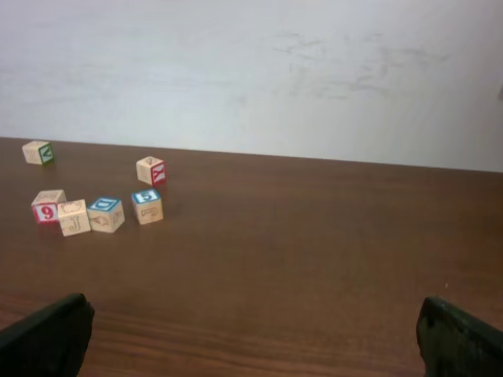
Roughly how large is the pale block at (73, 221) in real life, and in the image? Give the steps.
Physical span ≈ 3.8 cm
Edges: (70, 202), (76, 233)
Apparent span = √((76 − 70)² + (233 − 202)²) = 32 px
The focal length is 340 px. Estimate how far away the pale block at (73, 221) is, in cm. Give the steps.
Depth = focal length × physical span ÷ apparent span = 340 × 3.8 ÷ 32 = 40.4 cm
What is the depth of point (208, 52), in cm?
55.8
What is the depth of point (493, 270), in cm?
37.1
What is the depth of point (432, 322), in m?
0.088
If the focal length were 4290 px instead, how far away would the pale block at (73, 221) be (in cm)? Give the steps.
Depth = focal length × physical span ÷ apparent span = 4290 × 3.8 ÷ 32 = 509.4 cm
